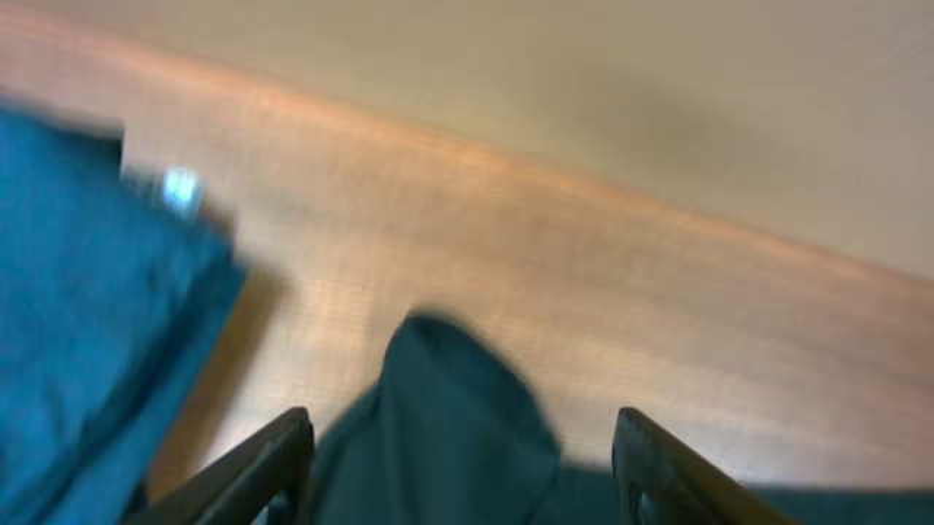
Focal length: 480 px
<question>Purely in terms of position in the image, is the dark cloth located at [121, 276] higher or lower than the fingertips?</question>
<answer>The dark cloth located at [121, 276] is higher in the image.</answer>
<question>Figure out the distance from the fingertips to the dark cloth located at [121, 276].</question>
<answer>The straight-line distance between the gripper tips and the dark cloth located at [121, 276] is 0.214 metres.</answer>
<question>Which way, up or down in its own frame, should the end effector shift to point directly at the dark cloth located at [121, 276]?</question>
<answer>For pointing at the dark cloth located at [121, 276], the required vertical shift in the tool frame is down.</answer>
